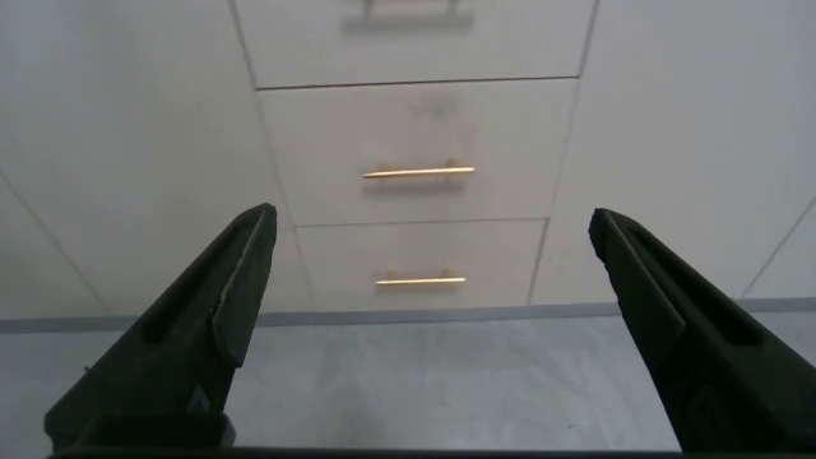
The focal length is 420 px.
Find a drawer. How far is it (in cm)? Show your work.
Pixel: (321, 42)
Edge pixels: (246, 43), (583, 43)
Apparent size = 583 − 246 = 337 px
Real size ≈ 40.8 cm
Distance = focal length × real size ÷ apparent size = 420 × 40.8 ÷ 337 = 50.8 cm
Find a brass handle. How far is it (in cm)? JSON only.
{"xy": [392, 281], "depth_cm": 77.9}
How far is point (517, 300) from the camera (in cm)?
85.3
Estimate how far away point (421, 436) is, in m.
0.709
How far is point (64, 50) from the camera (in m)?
0.502
